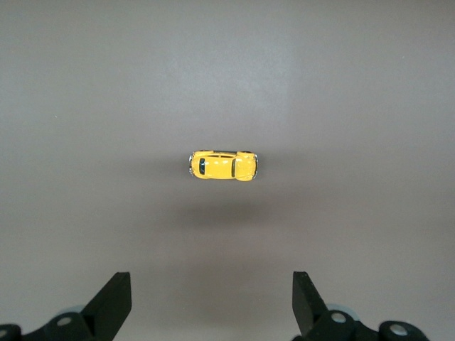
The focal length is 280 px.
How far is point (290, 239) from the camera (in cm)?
49.9
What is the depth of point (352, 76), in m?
0.44
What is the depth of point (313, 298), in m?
0.12
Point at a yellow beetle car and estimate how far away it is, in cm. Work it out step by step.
Pixel: (207, 163)
Endpoints: (189, 164), (256, 166)
Size in the image = √((256 − 189)² + (166 − 164)²) = 67 px
True size ≈ 11.0 cm
Depth = focal length × true size / size in the image = 280 × 11.0 / 67 = 46.0 cm
